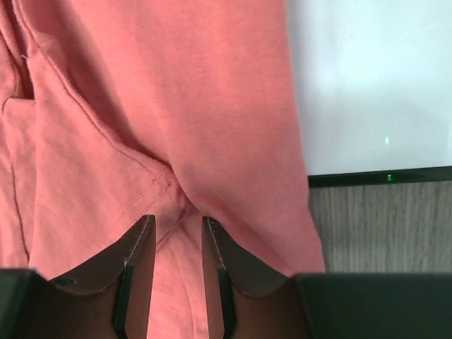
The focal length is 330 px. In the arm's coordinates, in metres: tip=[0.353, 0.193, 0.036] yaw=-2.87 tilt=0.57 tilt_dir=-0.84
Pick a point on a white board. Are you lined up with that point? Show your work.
White board: pixel (372, 40)
Going straight down, the gripper lands at: (181, 216)
Gap right in the picture ~ 0.069 m
Gap up in the picture ~ 0.076 m
Picture right, in the arm's axes = (cos(yaw), sin(yaw)) = (cos(-2.87), sin(-2.87)) = (-0.963, -0.268)
Picture up, in the arm's axes = (-sin(yaw), cos(yaw)) = (0.268, -0.963)
Move = gap right * picture right + gap up * picture up = 0.069 * (-0.963, -0.268) + 0.076 * (0.268, -0.963) = (-0.046, -0.092) m
Goal = tip + move = (0.353, 0.193) + (-0.046, -0.092) = (0.307, 0.101) m
Distance to move = sqrt((-0.046)**2 + (-0.092)**2) = 0.103 m
Lined up (within 0.02 m)? 0.103 >= 0.02, so no
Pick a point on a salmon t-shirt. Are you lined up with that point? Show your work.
Salmon t-shirt: pixel (83, 107)
Going straight down, the gripper lands at: (181, 216)
Gap right in the picture ~ -0.043 m
Gap up in the picture ~ 0.049 m
Picture right, in the arm's axes = (cos(yaw), sin(yaw)) = (cos(-2.87), sin(-2.87)) = (-0.963, -0.268)
Picture up, in the arm's axes = (-sin(yaw), cos(yaw)) = (0.268, -0.963)
Move = gap right * picture right + gap up * picture up = -0.043 * (-0.963, -0.268) + 0.049 * (0.268, -0.963) = (0.055, -0.036) m
Goal = tip + move = (0.353, 0.193) + (0.055, -0.036) = (0.408, 0.157) m
Distance to move = sqrt(0.055**2 + (-0.036)**2) = 0.066 m
Lined up (within 0.02 m)? 0.066 >= 0.02, so no
